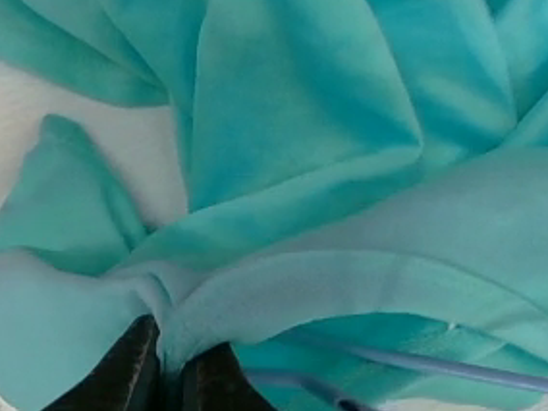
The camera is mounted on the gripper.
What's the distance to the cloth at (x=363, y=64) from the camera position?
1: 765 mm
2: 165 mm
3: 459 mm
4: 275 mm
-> 4
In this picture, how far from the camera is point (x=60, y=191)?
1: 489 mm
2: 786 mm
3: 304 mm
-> 3
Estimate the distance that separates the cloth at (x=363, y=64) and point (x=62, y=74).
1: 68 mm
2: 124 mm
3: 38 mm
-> 2
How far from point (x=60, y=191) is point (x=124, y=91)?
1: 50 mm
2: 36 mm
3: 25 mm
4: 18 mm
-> 1
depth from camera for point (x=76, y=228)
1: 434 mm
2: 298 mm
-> 2
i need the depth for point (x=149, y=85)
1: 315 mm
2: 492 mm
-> 1
